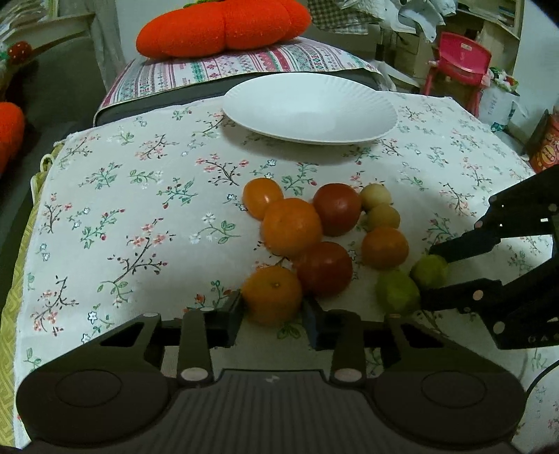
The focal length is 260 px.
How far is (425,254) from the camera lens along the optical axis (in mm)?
189

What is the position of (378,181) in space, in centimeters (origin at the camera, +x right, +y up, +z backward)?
(10.7, 5.8, -24.3)

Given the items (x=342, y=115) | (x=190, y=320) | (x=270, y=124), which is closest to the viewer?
(x=190, y=320)

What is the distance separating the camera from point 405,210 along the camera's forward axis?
0.717 feet

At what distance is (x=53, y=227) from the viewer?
0.203 metres

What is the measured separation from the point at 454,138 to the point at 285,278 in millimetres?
384

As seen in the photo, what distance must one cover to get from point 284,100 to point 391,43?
2139 millimetres

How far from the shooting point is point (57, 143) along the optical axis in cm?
28.0

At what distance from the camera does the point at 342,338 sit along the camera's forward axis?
83mm

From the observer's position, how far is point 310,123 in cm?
31.2

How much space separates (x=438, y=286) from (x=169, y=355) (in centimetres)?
18.6

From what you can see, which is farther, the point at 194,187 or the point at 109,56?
the point at 109,56

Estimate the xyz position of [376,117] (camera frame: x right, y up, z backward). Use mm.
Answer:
(129, 150, -280)

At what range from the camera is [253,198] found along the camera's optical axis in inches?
8.09

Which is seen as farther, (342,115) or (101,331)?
(342,115)

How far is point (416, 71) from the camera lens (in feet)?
4.992

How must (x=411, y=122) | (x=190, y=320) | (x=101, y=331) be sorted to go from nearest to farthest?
(x=190, y=320) < (x=101, y=331) < (x=411, y=122)

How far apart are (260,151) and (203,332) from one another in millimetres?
230

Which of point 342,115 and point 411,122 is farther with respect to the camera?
point 411,122

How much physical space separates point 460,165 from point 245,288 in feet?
1.078

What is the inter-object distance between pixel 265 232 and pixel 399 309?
0.347 feet

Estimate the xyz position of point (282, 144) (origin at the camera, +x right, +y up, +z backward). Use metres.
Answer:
(0.011, 0.108, -0.283)

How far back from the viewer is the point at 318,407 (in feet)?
0.161
